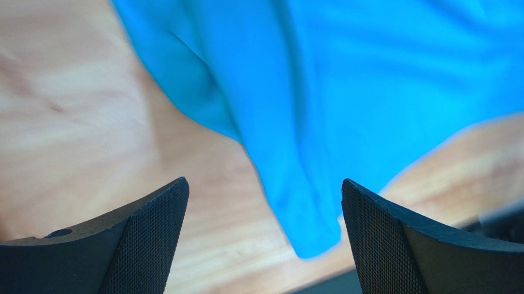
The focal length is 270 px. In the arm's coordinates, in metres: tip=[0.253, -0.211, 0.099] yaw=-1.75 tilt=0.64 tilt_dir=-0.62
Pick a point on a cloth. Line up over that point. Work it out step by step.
Cloth: at (339, 83)
Going straight down, the gripper lands at: (233, 140)
Offset right in the image ≈ 0.100 m
Offset up in the image ≈ 0.049 m
Image right, in the arm's axes = (cos(yaw), sin(yaw)) = (cos(-1.75), sin(-1.75)) = (-0.178, -0.984)
Image up, in the arm's axes = (-sin(yaw), cos(yaw)) = (0.984, -0.178)
Move = offset right × image right + offset up × image up = 0.100 × (-0.178, -0.984) + 0.049 × (0.984, -0.178) = (0.030, -0.107) m
Goal = tip + move = (0.253, -0.211) + (0.030, -0.107) = (0.283, -0.318) m
Length of the move = √(0.030² + (-0.107)²) = 0.111 m
Lined up before the move (within 0.02 m)? 0.111 ≥ 0.02, so no
